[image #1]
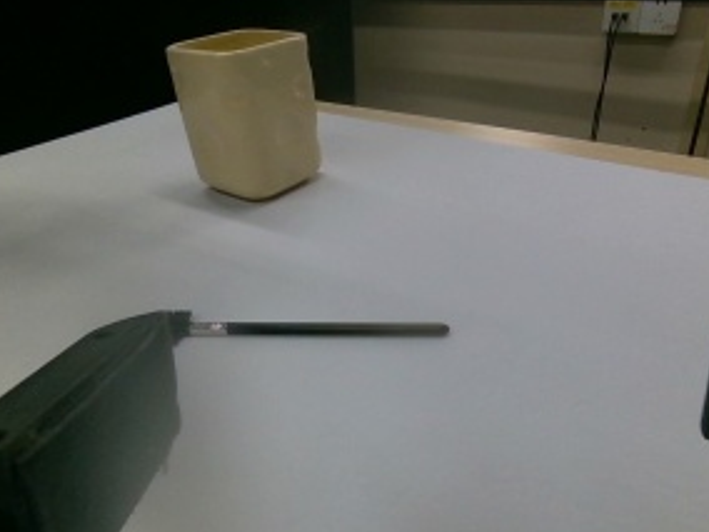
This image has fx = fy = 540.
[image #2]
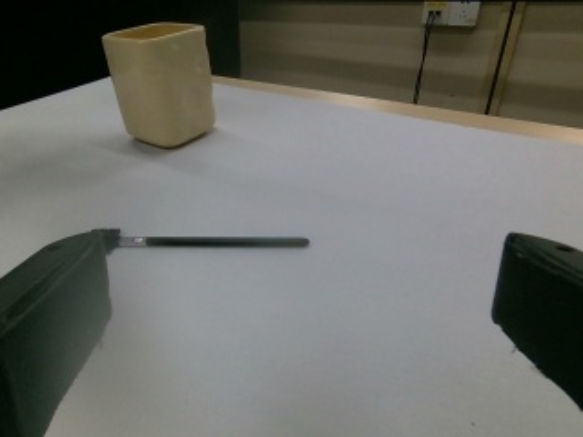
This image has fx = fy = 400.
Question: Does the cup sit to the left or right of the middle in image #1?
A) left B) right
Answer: A

